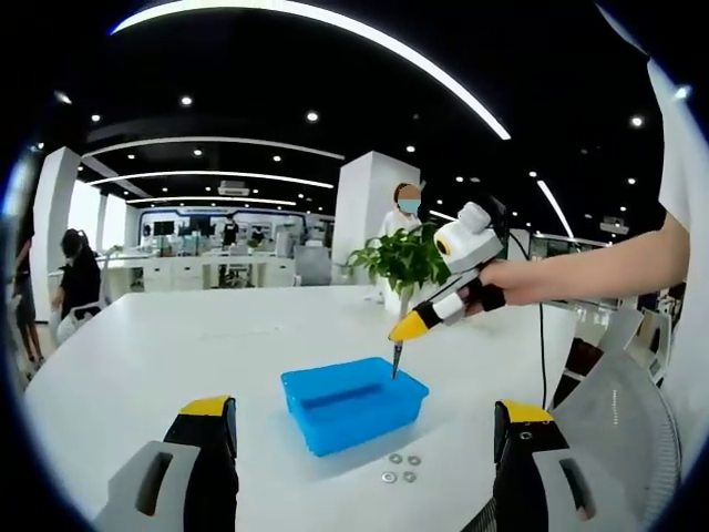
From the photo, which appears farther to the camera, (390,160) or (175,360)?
(390,160)

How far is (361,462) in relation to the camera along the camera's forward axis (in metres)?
0.209

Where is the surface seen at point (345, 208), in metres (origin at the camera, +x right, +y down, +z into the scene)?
(-0.339, -1.215, 3.412)

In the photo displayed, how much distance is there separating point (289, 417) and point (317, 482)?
11.5cm

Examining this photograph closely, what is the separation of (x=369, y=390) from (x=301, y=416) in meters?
0.159

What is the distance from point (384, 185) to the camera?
3.068 metres

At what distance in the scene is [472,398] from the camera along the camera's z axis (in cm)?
34.0

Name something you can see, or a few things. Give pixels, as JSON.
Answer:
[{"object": "white desk", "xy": [167, 355]}]

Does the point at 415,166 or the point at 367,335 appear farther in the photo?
the point at 415,166

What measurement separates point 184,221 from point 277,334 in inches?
195.68

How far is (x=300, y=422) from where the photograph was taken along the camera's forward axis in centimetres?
23.4

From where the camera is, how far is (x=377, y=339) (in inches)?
23.18

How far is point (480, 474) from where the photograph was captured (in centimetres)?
17.9

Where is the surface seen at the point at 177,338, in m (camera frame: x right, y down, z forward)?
(-0.451, 0.119, 0.411)

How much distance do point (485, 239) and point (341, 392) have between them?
29.9 centimetres

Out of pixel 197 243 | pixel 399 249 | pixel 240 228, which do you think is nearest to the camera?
pixel 399 249

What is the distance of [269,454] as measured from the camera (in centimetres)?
19.7

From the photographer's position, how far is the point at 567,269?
20.3cm
